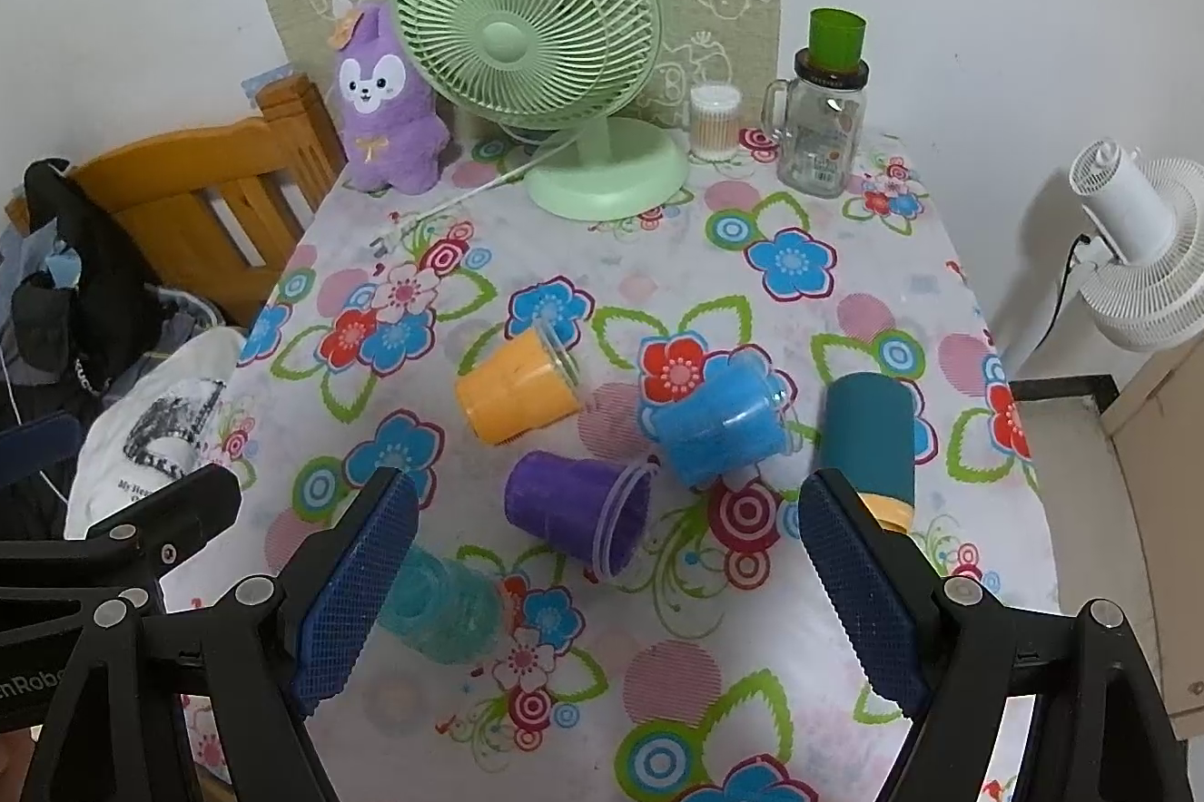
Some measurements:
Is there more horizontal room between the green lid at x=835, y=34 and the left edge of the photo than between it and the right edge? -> yes
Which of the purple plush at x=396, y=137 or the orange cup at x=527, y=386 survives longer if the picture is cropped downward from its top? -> the orange cup
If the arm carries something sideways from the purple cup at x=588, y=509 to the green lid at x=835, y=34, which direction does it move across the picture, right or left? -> right
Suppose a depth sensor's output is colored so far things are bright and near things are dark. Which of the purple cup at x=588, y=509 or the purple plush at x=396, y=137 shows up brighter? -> the purple plush
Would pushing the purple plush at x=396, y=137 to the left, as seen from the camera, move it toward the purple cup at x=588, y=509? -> no
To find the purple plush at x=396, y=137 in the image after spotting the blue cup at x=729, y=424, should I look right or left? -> left
